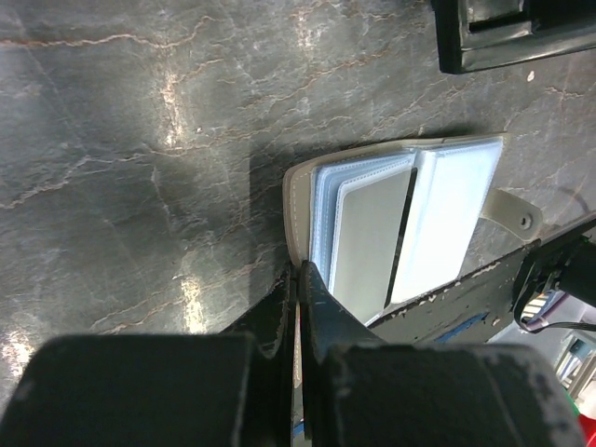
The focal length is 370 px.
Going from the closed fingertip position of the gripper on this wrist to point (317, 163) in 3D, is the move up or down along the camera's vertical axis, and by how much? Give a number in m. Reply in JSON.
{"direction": "up", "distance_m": 0.044}

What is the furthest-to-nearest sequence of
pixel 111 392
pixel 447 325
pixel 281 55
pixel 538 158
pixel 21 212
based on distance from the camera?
1. pixel 447 325
2. pixel 538 158
3. pixel 281 55
4. pixel 21 212
5. pixel 111 392

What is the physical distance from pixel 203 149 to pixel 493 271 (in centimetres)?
29.3

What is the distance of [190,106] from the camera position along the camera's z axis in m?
0.113

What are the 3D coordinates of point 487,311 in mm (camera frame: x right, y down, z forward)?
(180, 85, 355)

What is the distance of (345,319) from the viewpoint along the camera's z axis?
3.46 inches

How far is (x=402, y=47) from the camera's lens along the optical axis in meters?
0.152

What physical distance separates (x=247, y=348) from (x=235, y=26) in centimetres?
10.5

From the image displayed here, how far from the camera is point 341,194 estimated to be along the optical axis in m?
0.148

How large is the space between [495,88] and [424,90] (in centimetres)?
6.4

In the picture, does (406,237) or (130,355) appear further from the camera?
(406,237)

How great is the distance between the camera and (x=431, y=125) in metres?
0.185

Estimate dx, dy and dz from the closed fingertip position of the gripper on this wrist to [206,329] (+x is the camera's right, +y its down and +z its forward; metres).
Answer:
(-0.040, 0.026, 0.008)

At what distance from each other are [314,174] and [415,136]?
70mm

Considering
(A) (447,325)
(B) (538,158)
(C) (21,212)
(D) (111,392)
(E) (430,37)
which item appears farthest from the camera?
(A) (447,325)

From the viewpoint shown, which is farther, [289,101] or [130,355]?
[289,101]

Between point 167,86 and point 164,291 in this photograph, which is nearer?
point 167,86

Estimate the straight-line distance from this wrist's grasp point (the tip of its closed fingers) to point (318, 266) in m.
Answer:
0.012

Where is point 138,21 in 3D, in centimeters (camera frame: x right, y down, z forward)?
(-4.4, -5.4, 9.6)

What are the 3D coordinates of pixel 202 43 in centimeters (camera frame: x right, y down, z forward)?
(-3.0, -5.4, 10.7)

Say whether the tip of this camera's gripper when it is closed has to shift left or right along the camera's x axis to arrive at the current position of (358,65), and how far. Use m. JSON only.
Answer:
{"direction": "right", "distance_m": 0.024}

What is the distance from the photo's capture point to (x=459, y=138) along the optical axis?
0.638 feet

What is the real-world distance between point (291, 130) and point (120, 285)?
0.083 meters

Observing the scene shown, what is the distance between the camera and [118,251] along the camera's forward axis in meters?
0.120

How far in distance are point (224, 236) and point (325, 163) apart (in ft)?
0.161

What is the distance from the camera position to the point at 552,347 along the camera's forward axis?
647 mm

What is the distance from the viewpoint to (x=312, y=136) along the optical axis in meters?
0.145
